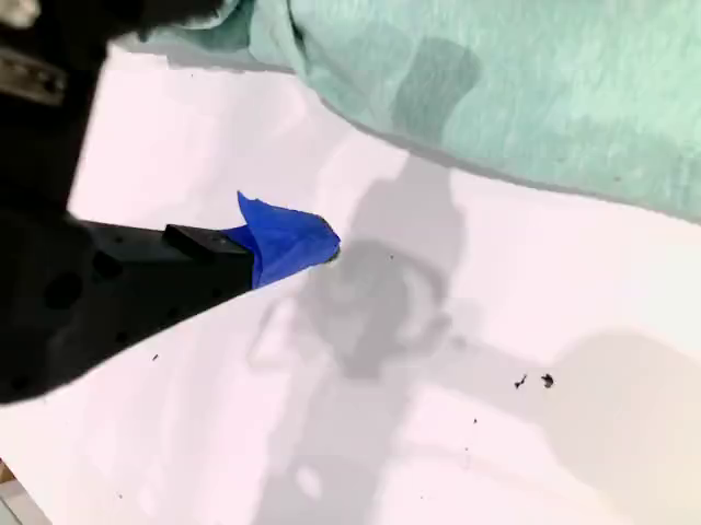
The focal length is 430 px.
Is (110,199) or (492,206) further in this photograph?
(110,199)

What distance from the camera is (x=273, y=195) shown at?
7.36 inches

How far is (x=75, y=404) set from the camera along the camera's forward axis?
0.831 feet

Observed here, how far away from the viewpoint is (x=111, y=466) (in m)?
0.237

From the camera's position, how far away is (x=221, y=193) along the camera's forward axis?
200 millimetres

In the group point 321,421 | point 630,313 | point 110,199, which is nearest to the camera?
point 630,313

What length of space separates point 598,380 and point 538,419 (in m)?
0.022

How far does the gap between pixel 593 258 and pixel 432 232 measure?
0.167 ft

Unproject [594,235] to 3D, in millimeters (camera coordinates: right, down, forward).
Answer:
(70, -10, 125)

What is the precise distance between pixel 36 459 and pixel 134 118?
0.222 metres

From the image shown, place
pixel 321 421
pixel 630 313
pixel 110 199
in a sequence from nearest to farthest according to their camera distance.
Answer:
1. pixel 630 313
2. pixel 321 421
3. pixel 110 199

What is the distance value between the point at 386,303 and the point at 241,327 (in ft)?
0.238

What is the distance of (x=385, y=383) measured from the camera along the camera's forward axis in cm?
16.1

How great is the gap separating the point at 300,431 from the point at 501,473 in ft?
0.266

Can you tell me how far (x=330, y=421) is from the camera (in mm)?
173

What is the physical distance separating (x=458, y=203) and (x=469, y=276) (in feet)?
0.082

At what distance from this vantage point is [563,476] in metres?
0.128

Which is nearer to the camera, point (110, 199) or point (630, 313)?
point (630, 313)

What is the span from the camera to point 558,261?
13.0 cm

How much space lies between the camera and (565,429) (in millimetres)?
128

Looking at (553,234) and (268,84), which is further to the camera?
(268,84)

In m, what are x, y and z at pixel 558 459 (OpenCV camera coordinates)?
(0.062, 0.058, 0.129)

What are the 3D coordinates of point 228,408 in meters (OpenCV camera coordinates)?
(-0.058, 0.065, 0.198)
